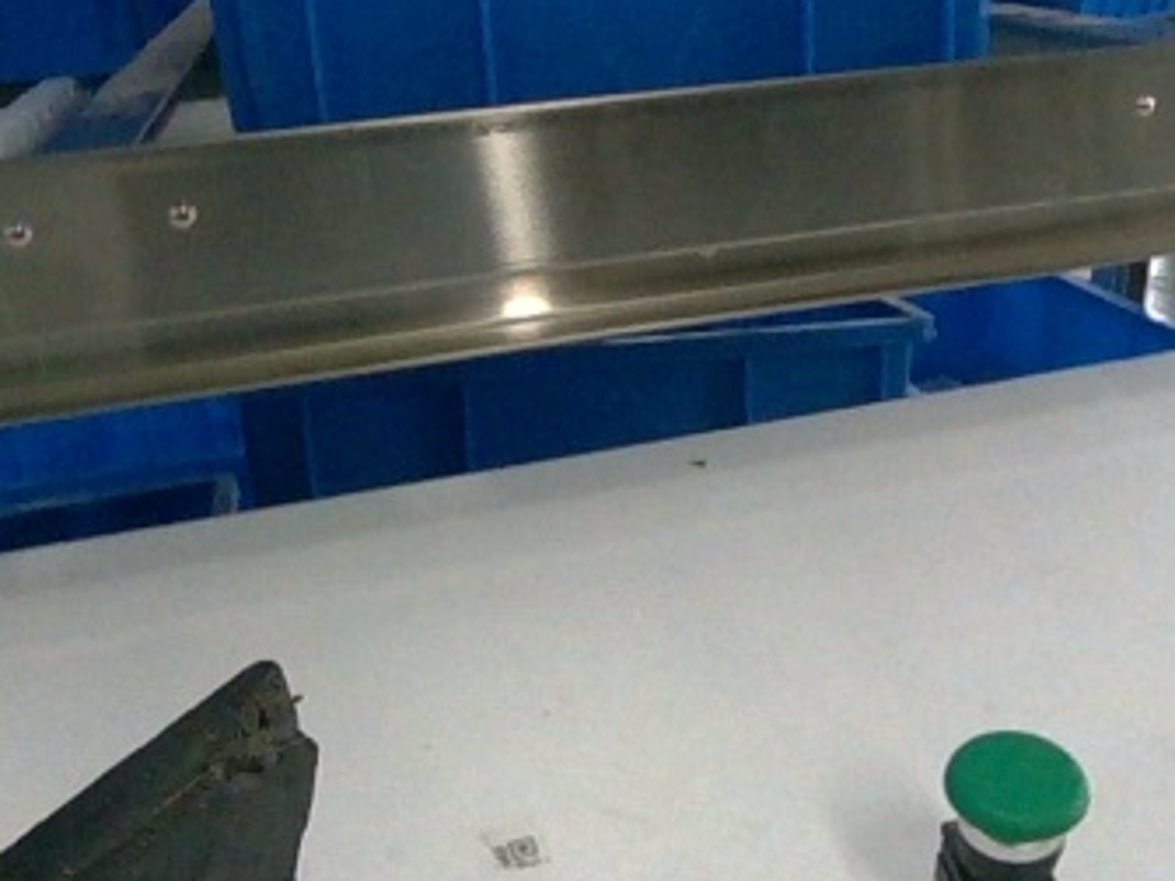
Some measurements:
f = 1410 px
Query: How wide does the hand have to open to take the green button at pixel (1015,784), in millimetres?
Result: 36 millimetres
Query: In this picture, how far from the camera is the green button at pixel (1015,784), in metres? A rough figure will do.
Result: 0.36 metres
